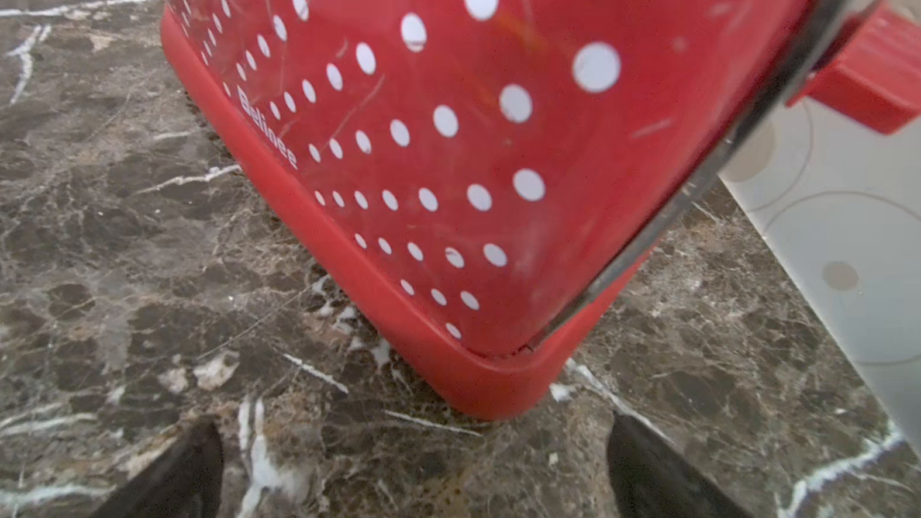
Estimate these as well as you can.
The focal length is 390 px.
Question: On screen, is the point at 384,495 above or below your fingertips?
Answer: Below

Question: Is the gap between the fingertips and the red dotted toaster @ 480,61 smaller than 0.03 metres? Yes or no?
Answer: No

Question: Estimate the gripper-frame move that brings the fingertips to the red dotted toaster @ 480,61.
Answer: Right 0.011 metres, then up 0.080 metres, then forward 0.009 metres

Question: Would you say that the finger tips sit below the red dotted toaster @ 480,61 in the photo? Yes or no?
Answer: Yes

